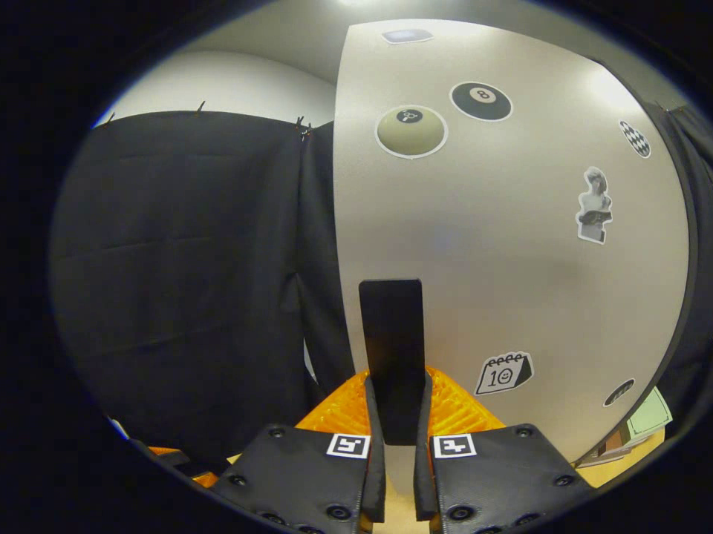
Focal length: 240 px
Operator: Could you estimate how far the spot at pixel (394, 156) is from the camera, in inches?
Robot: about 5.2 inches
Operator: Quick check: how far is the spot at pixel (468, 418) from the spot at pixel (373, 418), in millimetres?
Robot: about 39 millimetres
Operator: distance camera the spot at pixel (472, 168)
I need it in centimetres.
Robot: about 11.5 centimetres
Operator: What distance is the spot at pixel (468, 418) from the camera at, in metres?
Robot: about 0.070 metres
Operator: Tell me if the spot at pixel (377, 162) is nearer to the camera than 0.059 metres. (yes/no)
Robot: no
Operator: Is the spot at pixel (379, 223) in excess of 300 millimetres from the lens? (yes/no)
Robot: no
